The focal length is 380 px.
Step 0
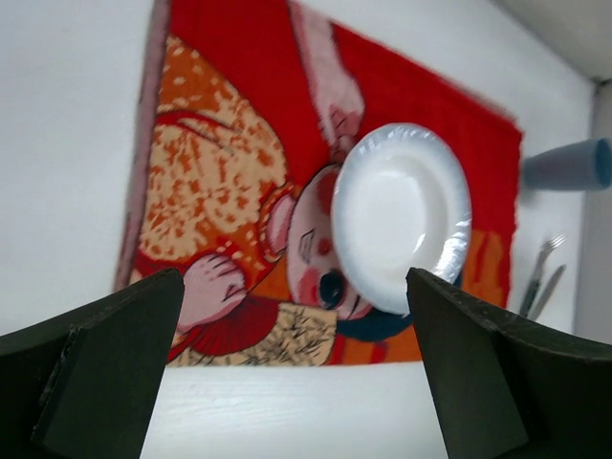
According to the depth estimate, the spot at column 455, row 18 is 0.52 meters from the camera.
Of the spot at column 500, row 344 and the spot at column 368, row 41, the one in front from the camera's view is the spot at column 500, row 344.
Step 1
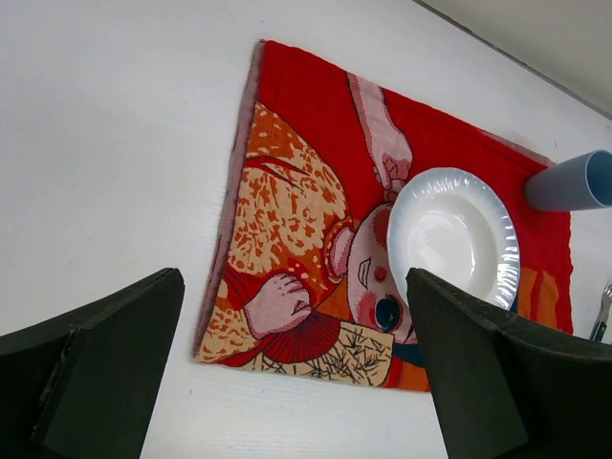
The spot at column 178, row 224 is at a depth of 0.37 meters.
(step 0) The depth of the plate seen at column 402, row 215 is 0.45 meters.
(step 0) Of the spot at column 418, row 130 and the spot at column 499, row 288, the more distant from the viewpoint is the spot at column 499, row 288.
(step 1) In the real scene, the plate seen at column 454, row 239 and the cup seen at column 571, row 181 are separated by 0.18 meters, point to point.
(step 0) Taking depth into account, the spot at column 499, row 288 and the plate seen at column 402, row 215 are 0.23 meters apart.
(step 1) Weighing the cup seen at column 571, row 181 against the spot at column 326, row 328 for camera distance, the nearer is the spot at column 326, row 328.
